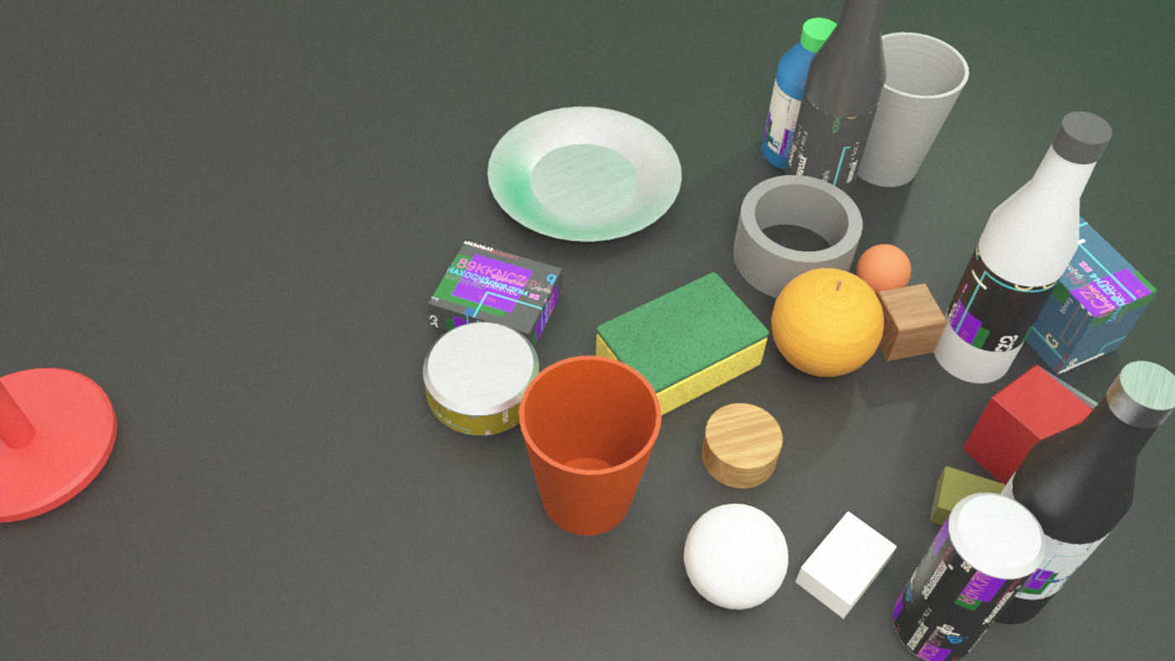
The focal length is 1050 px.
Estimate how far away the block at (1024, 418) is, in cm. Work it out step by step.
Actual span: about 8.1 cm
Edges: (976, 460), (1063, 387)
Span in pixels = sqrt((1063 - 976)^2 + (460 - 387)^2) = 114 px
Distance from the camera = focal length * actual span / span in pixels = 1050 * 8.1 / 114 = 74.6 cm
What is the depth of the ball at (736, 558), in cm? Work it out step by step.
Actual span: about 6.4 cm
Edges: (736, 504), (736, 608)
Span in pixels = 608 - 504 = 104 px
Distance from the camera = focal length * actual span / span in pixels = 1050 * 6.4 / 104 = 64.6 cm
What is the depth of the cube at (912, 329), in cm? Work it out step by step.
Actual span: about 5.4 cm
Edges: (904, 287), (917, 355)
Span in pixels = sqrt((917 - 904)^2 + (355 - 287)^2) = 69 px
Distance from the camera = focal length * actual span / span in pixels = 1050 * 5.4 / 69 = 82.2 cm
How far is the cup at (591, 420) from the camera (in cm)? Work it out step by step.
Actual span: about 11.6 cm
Edges: (573, 357), (621, 520)
Span in pixels = sqrt((621 - 573)^2 + (520 - 357)^2) = 170 px
Distance from the camera = focal length * actual span / span in pixels = 1050 * 11.6 / 170 = 71.6 cm
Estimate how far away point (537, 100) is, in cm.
100.8
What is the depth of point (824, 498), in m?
0.75
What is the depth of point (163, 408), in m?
0.78
